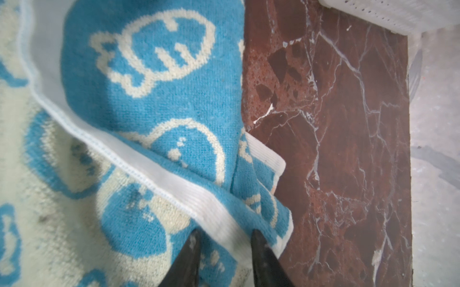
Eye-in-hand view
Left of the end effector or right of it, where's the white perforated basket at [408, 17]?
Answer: Right, that's it.
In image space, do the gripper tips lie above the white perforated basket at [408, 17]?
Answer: No.
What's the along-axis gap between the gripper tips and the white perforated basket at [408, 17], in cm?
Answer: 16.8 centimetres along the approach axis.
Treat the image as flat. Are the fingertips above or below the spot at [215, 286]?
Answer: The fingertips appear above the spot at [215, 286] in the image.
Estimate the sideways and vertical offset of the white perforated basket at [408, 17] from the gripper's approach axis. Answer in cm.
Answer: Go 21.9 centimetres right and 12.7 centimetres up.
